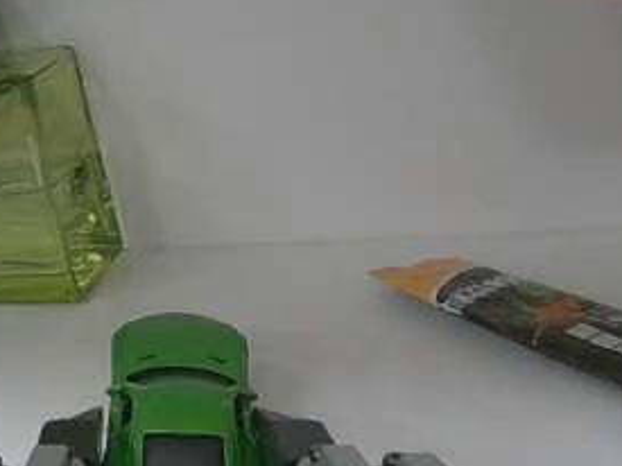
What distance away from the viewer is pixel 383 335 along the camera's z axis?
0.873 feet

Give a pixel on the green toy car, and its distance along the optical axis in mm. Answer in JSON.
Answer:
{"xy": [182, 408], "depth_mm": 206}

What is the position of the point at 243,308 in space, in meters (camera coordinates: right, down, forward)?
(-0.023, 0.025, 0.290)

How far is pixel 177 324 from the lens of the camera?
0.239 m

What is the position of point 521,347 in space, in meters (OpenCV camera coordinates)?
(0.055, 0.031, 0.252)

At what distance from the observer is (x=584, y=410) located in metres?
0.227

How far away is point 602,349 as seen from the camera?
23.4 cm

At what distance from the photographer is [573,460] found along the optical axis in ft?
0.695

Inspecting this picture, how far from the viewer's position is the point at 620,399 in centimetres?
22.9

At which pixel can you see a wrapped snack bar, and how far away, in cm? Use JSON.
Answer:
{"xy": [566, 324], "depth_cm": 24.3}

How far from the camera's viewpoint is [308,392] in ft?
0.805

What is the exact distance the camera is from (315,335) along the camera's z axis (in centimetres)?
27.0
